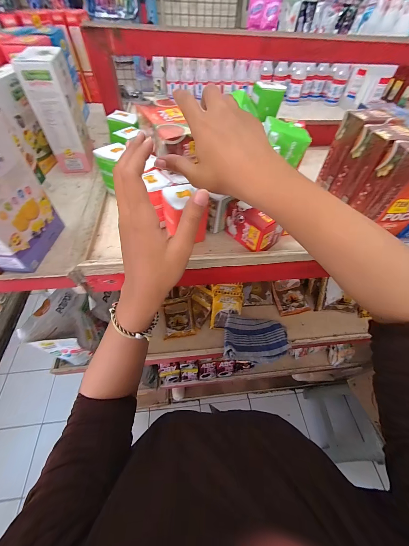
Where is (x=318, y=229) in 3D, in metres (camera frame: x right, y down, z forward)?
(0.117, -0.045, 0.227)

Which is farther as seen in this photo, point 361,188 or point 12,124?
point 12,124

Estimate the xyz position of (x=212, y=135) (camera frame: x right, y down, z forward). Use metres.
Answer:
(0.008, -0.130, 0.210)

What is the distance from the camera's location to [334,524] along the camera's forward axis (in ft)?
0.582

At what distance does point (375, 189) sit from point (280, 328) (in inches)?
18.13

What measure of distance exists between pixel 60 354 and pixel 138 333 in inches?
16.95

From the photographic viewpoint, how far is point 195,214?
0.657 feet

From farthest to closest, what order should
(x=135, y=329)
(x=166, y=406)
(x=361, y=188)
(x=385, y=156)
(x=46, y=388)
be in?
(x=46, y=388) > (x=166, y=406) > (x=361, y=188) > (x=385, y=156) > (x=135, y=329)

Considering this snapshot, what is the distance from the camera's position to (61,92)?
0.362 meters

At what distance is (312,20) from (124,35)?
141.5cm

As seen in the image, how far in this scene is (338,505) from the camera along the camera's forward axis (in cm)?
19.2

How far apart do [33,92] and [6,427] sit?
6.333 ft

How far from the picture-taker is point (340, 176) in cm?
35.1

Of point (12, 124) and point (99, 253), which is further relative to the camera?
point (12, 124)

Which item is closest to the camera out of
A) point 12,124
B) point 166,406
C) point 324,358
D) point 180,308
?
point 12,124

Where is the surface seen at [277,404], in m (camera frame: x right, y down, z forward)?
(0.459, 0.826, 1.390)

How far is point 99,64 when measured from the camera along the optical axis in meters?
0.412

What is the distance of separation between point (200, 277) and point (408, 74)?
108.5 centimetres

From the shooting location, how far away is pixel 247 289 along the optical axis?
0.732m

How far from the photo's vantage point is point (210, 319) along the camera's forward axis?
26.98 inches

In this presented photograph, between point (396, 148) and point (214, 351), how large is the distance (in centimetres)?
56.8

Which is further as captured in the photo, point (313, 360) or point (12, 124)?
point (313, 360)

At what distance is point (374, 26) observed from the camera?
660 millimetres
